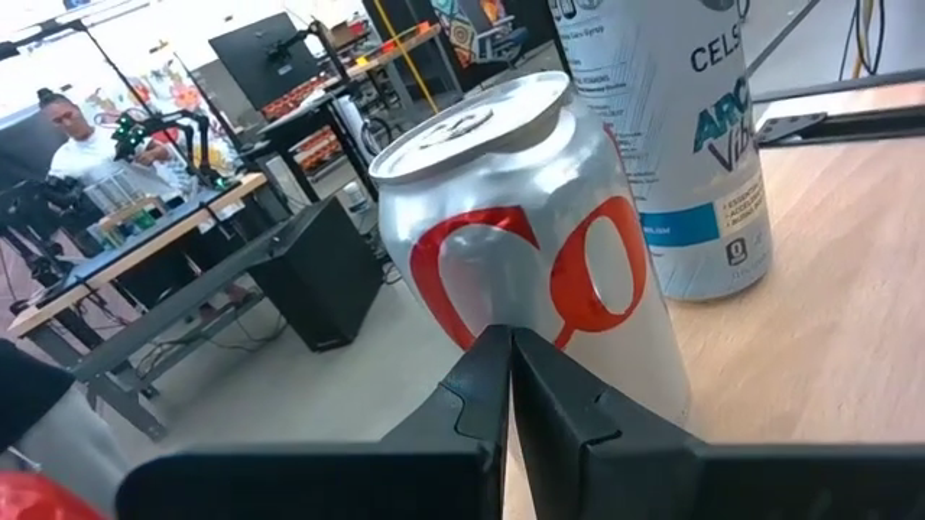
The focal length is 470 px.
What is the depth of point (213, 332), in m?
2.587
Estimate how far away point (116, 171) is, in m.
2.290
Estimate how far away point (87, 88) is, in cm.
307.0
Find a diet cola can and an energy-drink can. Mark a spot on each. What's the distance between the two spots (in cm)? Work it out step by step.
Diet cola can: at (535, 247), depth ≈ 10.2 cm
Energy-drink can: at (680, 130), depth ≈ 15.8 cm
Offset in the image plane ≈ 7.1 cm
Depth offset = 15.8 − 10.2 = 5.6 cm
Straight-line distance = √(offset in the image plane² + depth offset²) = √(7.1² + 5.6²) = 9.0 cm
